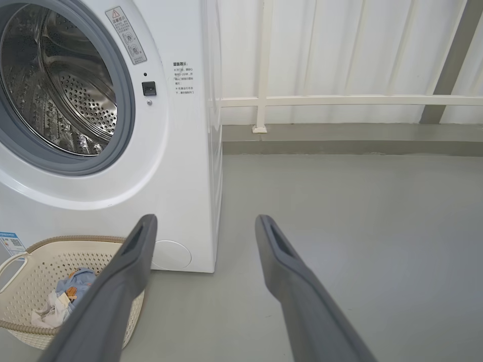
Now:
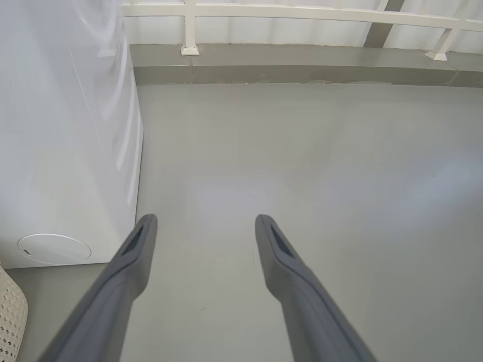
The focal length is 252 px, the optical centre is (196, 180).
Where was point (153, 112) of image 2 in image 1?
[229, 174]
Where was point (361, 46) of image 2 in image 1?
[417, 123]
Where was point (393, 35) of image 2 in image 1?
[449, 113]
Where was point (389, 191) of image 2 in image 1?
[442, 248]
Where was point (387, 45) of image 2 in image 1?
[444, 121]
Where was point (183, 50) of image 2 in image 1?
[254, 129]
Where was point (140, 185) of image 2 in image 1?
[220, 225]
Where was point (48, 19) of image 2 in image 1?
[208, 125]
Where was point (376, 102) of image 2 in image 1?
[433, 172]
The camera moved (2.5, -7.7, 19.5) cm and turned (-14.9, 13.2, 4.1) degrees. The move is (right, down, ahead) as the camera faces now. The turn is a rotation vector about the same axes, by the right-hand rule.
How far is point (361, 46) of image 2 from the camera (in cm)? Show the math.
Match in image 1: (417, 123)
Lens distortion: too large to triangulate
Depth ≈ 108.4 cm
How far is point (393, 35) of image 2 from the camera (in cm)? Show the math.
Match in image 1: (449, 113)
Lens distortion: too large to triangulate
Depth ≈ 104.2 cm
